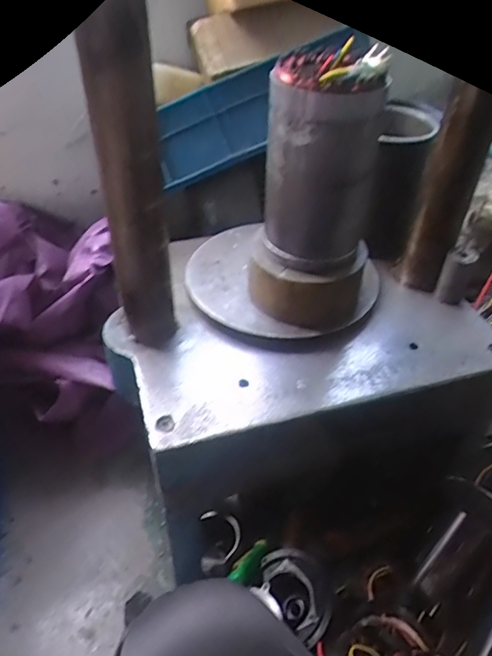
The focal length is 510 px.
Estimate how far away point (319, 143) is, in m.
0.516
